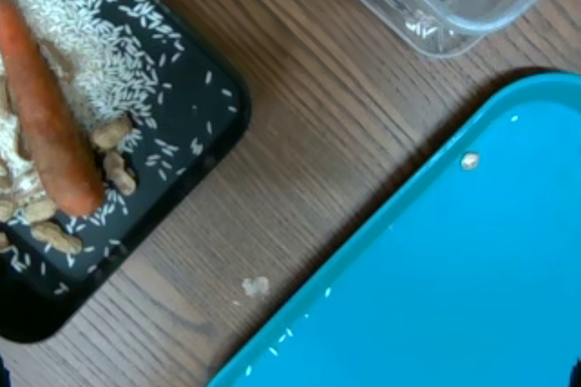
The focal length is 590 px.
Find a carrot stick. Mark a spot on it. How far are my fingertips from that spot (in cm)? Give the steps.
Where the fingertips would meet: pixel (285, 378), depth: about 9.5 cm
Carrot stick: pixel (60, 151), depth: about 29.9 cm
Forward = object depth - fingertip depth = 29.9 - 9.5 = 20.4 cm
Right of the fingertips: about -11.7 cm
Down from the fingertips: about -4.4 cm
Distance = sqrt(forward^2 + right^2 + down^2) = sqrt(20.4^2 + (-11.7)^2 + (-4.4)^2) = 23.9 cm
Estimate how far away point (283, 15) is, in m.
0.310
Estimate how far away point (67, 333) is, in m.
0.347
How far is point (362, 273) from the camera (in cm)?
32.9
